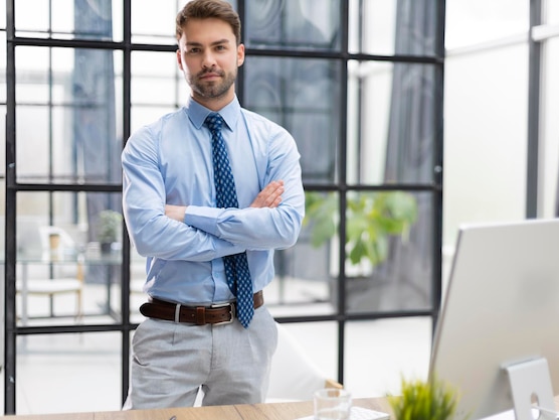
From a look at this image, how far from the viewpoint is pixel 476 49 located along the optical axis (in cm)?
633

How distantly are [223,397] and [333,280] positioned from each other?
3.02 ft

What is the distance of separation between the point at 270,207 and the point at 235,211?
0.38ft

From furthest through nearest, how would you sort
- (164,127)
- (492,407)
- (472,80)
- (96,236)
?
(472,80), (96,236), (164,127), (492,407)

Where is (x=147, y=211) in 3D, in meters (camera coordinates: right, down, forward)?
(-0.38, 0.00, 2.38)

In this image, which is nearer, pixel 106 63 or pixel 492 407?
pixel 492 407

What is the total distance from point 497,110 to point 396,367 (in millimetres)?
3596

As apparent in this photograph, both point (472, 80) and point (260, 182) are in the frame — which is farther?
point (472, 80)

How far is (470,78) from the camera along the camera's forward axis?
6.80 meters

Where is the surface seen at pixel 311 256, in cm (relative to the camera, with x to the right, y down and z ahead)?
(12, 18, 324)

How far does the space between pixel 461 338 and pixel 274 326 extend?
1.16 metres

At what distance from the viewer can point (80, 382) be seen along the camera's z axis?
301 centimetres

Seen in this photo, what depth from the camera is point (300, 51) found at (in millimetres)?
3152

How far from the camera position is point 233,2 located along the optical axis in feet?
9.97

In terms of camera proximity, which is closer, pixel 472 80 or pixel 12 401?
pixel 12 401

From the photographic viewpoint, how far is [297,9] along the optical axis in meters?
3.14

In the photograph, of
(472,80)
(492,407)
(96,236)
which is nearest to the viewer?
(492,407)

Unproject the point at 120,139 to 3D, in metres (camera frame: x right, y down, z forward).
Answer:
(-0.58, -0.26, 2.99)

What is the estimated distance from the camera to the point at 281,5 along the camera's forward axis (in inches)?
123

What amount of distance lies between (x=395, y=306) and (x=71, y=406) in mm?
1319

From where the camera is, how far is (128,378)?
307cm

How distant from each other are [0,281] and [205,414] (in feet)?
11.7

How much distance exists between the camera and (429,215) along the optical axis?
3.35m
